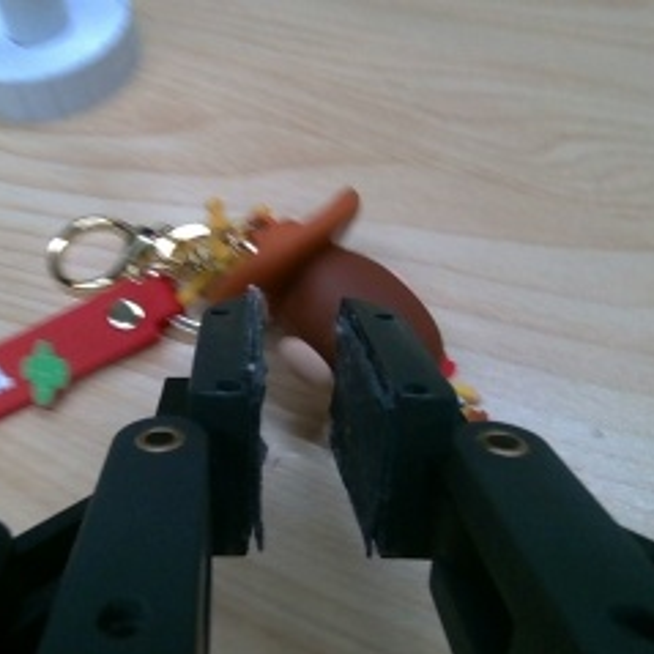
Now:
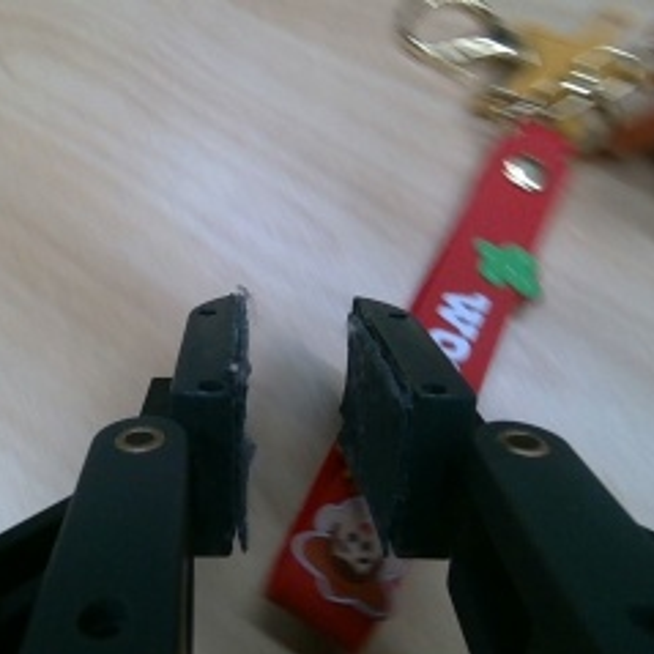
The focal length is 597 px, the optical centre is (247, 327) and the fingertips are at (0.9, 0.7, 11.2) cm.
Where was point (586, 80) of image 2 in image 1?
[198, 256]
